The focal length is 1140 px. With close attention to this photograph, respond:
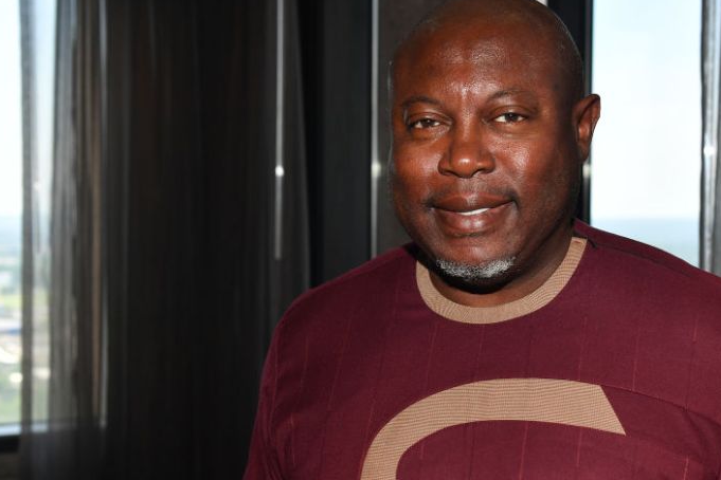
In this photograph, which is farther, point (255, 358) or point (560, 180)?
point (255, 358)

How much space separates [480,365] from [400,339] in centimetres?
10

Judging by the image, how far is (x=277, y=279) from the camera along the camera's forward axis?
344 centimetres

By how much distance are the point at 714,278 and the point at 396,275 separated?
1.06ft

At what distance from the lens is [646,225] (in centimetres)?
226

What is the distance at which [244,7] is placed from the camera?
3.45 m

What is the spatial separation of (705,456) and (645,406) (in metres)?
0.07

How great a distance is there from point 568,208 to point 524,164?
0.08 meters

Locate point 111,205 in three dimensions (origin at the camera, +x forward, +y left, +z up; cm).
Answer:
(331, 71, 10)

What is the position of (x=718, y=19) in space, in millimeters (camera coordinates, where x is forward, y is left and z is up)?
(1874, -593, 366)

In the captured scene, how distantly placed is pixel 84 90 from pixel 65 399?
865 millimetres

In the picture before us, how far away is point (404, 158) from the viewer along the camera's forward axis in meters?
1.04

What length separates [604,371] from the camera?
1013 millimetres

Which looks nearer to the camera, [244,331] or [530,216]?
[530,216]

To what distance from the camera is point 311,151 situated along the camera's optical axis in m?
3.57

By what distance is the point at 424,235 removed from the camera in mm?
1043

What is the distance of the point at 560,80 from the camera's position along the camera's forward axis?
3.35 feet

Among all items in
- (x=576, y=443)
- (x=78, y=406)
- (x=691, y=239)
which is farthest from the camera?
(x=78, y=406)

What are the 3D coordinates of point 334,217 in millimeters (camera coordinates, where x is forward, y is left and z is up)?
(3555, 82, 71)

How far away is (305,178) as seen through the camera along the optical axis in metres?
3.44

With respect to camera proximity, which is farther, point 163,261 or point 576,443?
point 163,261

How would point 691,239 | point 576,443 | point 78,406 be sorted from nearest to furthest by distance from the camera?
point 576,443 < point 691,239 < point 78,406

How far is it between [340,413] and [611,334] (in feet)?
0.90
